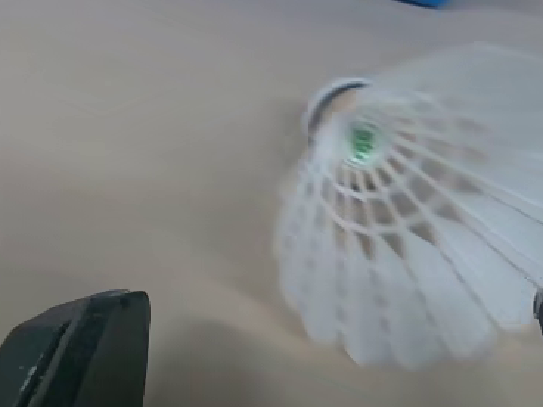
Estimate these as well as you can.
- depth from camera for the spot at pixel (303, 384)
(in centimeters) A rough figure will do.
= 10
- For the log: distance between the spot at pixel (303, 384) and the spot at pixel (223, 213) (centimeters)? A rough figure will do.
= 5
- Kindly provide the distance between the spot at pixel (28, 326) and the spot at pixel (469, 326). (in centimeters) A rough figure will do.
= 8
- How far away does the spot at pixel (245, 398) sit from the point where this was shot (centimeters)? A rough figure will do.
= 10
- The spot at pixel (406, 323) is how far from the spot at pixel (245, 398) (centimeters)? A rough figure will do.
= 3
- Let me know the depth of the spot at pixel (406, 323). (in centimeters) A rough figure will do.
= 11
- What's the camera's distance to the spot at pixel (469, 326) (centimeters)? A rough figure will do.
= 11
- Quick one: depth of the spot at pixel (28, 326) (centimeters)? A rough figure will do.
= 7
